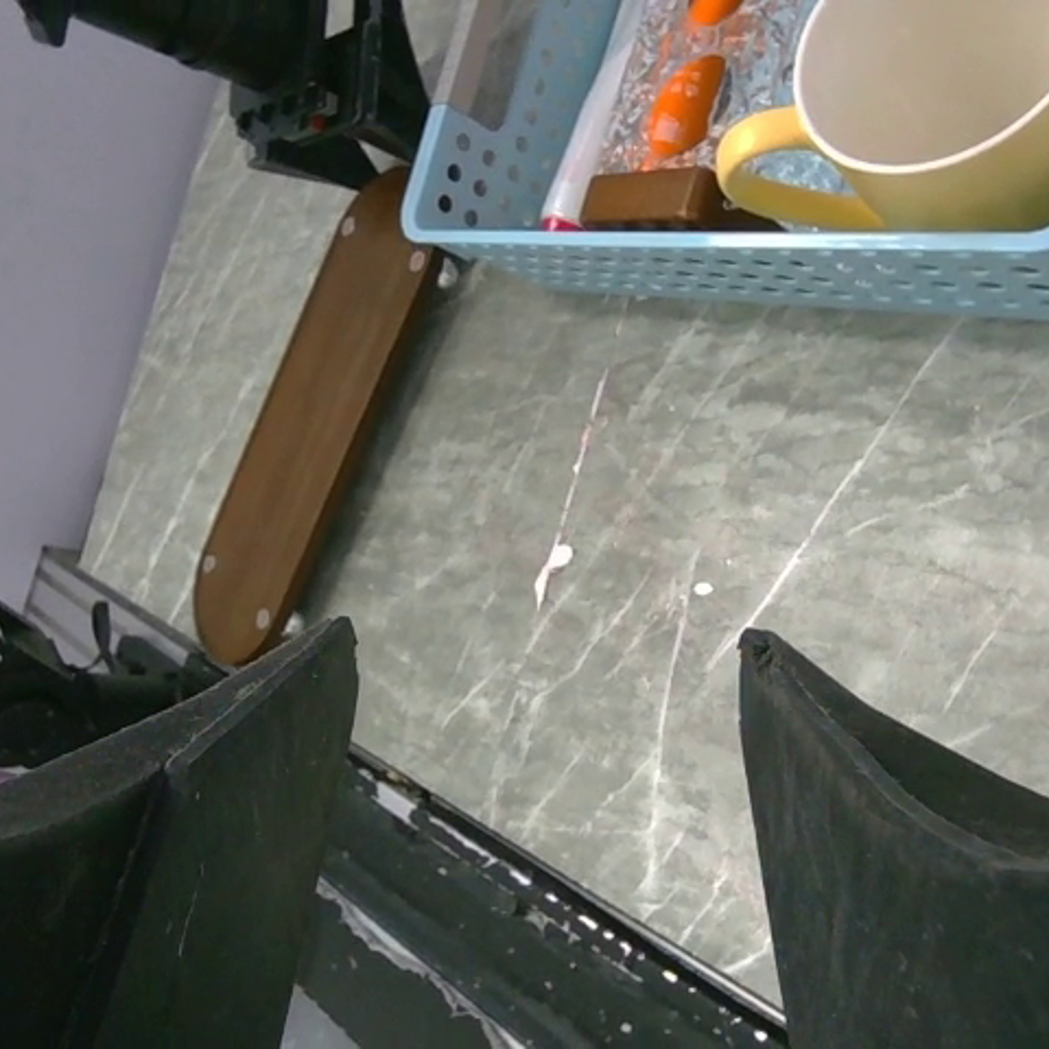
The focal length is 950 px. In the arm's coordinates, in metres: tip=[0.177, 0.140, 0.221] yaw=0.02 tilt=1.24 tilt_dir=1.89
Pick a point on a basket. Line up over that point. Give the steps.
Basket: at (1047, 274)
Going straight down, the gripper lands at: (994, 707)
Error right in the picture ~ 0.046 m
Error up in the picture ~ 0.114 m
Picture right, in the arm's axes = (cos(yaw), sin(yaw)) = (cos(0.02), sin(0.02)) = (1.000, 0.020)
Picture up, in the arm's axes = (-sin(yaw), cos(yaw)) = (-0.020, 1.000)
Move = error right * picture right + error up * picture up = 0.046 * (1.000, 0.020) + 0.114 * (-0.020, 1.000) = (0.044, 0.115) m
New position = tip + move = (0.177, 0.140) + (0.044, 0.115) = (0.221, 0.255) m
Length of the move = sqrt(0.044**2 + 0.115**2) = 0.123 m
Lined up already (within 0.02 m)? 0.123 >= 0.02, so no
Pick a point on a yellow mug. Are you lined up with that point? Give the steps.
Yellow mug: at (951, 88)
Going straight down, the gripper lands at: (994, 707)
Error right in the picture ~ 0.025 m (measured in the arm's xy plane; from this camera angle, the point appears left of the landing spot)
Error up in the picture ~ 0.192 m
Picture right, in the arm's axes = (cos(yaw), sin(yaw)) = (cos(0.02), sin(0.02)) = (1.000, 0.020)
Picture up, in the arm's axes = (-sin(yaw), cos(yaw)) = (-0.020, 1.000)
Move = error right * picture right + error up * picture up = 0.025 * (1.000, 0.020) + 0.192 * (-0.020, 1.000) = (0.021, 0.193) m
New position = tip + move = (0.177, 0.140) + (0.021, 0.193) = (0.198, 0.333) m
Length of the move = sqrt(0.021**2 + 0.193**2) = 0.194 m
Lined up (within 0.02 m)? 0.194 >= 0.02, so no
